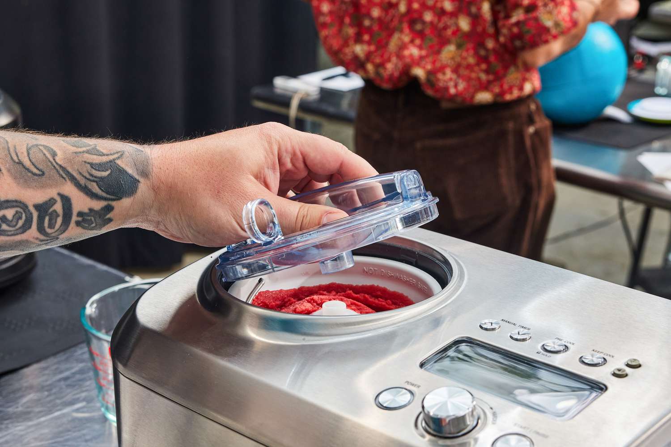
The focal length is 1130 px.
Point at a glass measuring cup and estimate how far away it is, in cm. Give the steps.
Position in the image: (101, 334)
Edges: (105, 417), (116, 285)
Apparent size = √((116 - 105)² + (417 - 285)²) = 132 px
True size ≈ 10.7 cm
Distance = focal length × true size / apparent size = 1130 × 10.7 / 132 = 91.6 cm
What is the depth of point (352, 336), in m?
0.743
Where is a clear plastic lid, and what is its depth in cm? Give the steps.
Position in the image: (329, 238)
Edges: (217, 264), (430, 194)
Apparent size = √((430 - 217)² + (264 - 194)²) = 224 px
True size ≈ 15.2 cm
Distance = focal length × true size / apparent size = 1130 × 15.2 / 224 = 76.7 cm
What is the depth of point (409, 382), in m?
0.712
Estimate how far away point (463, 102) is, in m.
1.284
